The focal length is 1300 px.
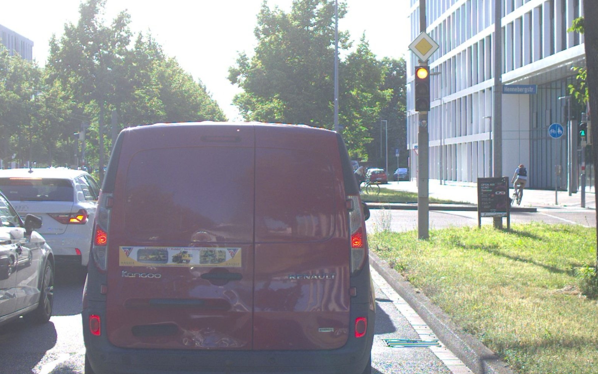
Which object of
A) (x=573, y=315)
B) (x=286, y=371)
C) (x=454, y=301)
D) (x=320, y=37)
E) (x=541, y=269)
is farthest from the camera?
(x=320, y=37)

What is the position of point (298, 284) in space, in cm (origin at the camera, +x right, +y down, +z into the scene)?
(-1, 56, 748)

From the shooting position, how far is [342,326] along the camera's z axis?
7.55 m

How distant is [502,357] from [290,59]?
195 ft

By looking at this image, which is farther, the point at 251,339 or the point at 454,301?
the point at 454,301

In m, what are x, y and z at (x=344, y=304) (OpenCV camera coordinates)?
(0.26, 0.68, 7.55)

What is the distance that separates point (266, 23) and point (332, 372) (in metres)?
63.3

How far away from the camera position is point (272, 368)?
740cm

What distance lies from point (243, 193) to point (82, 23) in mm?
63374

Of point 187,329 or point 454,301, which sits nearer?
point 187,329

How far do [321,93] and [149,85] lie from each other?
9253mm

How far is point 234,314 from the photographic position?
749 cm

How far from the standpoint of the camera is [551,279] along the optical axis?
16.3m

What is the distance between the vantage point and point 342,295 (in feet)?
24.7

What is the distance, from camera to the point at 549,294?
13.9 metres

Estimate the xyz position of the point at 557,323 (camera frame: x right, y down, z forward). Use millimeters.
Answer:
(2256, 1185, 11394)

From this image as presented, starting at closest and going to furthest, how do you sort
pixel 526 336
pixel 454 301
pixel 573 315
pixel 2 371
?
pixel 2 371 → pixel 526 336 → pixel 573 315 → pixel 454 301

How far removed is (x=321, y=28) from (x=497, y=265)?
52032 mm

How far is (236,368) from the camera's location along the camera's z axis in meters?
7.29

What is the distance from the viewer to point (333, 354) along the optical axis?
7491 millimetres

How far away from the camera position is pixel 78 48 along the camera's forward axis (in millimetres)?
67352

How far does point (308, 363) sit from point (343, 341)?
26 centimetres
